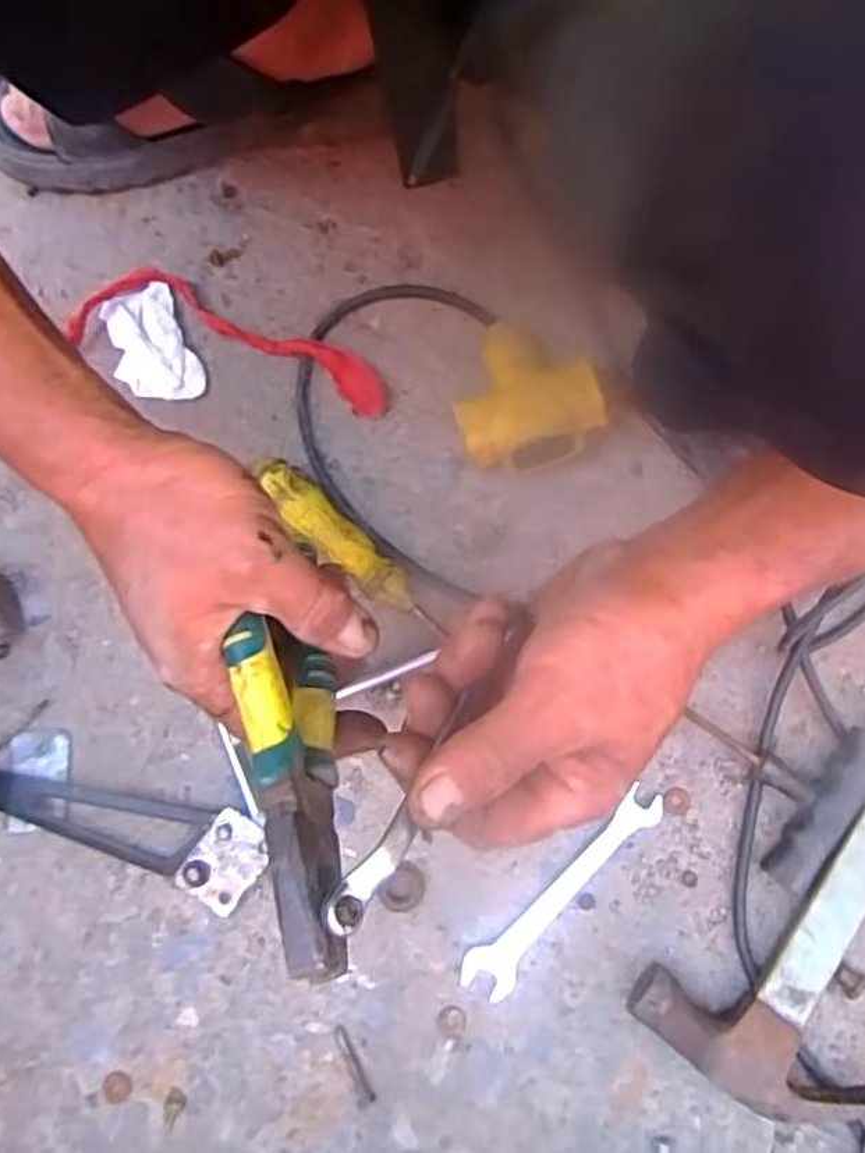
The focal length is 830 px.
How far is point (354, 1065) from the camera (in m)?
0.43
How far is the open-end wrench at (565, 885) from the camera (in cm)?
45.5
